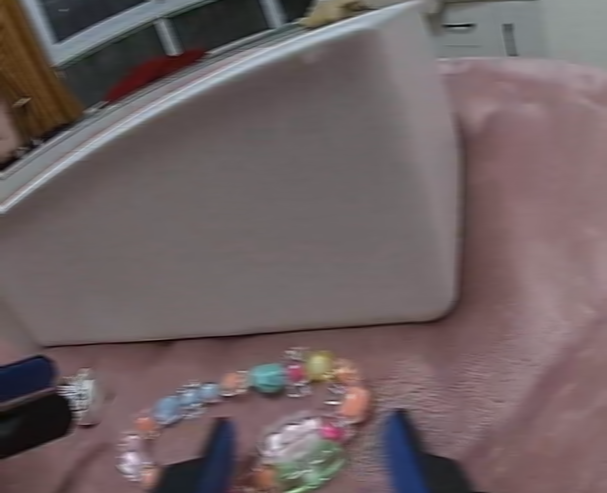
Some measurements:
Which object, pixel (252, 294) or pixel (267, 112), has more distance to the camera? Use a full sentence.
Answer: When pixel (252, 294) and pixel (267, 112) are compared by camera distance, the farther is pixel (252, 294).
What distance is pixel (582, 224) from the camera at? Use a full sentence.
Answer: The image puts pixel (582, 224) at a depth of 148mm.
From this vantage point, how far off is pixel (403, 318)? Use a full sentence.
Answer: From the lens, pixel (403, 318) is about 146mm away.
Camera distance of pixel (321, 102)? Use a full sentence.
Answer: From the viewpoint of this photo, pixel (321, 102) is 106mm away.
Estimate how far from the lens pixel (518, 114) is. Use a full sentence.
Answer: Pixel (518, 114) has a depth from the camera of 245mm.
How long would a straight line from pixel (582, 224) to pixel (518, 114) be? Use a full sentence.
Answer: distance from pixel (582, 224) to pixel (518, 114) is roughly 127mm
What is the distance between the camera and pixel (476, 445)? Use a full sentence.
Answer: The distance from the camera to pixel (476, 445) is 97mm.
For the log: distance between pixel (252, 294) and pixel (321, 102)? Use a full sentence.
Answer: The segment joining pixel (252, 294) and pixel (321, 102) has a length of 81mm.
